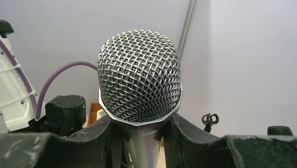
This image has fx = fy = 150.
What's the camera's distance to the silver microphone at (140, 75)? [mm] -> I'd estimate 75 millimetres.
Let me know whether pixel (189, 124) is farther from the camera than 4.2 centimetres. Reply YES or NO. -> YES.
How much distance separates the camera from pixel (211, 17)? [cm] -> Depth: 73.4 centimetres.
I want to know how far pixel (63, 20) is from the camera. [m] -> Maybe 0.572 metres.
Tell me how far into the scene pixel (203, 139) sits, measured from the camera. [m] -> That's 0.068 metres.
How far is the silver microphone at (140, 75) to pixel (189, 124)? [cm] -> It's about 4.5 centimetres.
